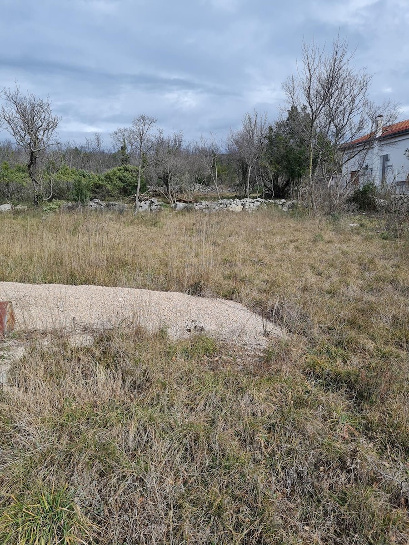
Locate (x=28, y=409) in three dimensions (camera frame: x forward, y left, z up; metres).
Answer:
(1.79, 1.03, -0.80)

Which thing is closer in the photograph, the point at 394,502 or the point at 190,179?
the point at 394,502

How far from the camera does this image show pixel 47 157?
15172 mm

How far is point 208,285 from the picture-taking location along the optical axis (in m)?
3.95

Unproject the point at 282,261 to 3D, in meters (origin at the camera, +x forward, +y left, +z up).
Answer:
(5.44, -1.40, 0.19)

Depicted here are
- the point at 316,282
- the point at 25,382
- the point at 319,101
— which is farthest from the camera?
the point at 319,101

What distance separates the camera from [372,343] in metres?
2.75

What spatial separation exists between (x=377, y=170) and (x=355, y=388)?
2251cm

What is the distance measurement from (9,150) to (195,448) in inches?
1217

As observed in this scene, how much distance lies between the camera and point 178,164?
17.2 m

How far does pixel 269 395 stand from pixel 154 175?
55.6 feet

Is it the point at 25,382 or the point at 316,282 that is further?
the point at 316,282

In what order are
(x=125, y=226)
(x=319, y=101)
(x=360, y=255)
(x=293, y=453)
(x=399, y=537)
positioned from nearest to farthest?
(x=399, y=537) → (x=293, y=453) → (x=360, y=255) → (x=125, y=226) → (x=319, y=101)

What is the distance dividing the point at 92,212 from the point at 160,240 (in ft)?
11.7

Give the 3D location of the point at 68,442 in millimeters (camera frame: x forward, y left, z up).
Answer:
(1619, 720, -901)

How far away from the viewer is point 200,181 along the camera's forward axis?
24.2 meters

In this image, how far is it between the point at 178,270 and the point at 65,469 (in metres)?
3.02

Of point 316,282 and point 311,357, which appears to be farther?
point 316,282

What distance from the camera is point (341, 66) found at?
10.7 m

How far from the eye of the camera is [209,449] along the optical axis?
1666 millimetres

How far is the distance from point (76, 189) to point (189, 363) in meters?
13.1

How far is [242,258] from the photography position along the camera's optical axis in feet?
18.1

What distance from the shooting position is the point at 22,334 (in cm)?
263
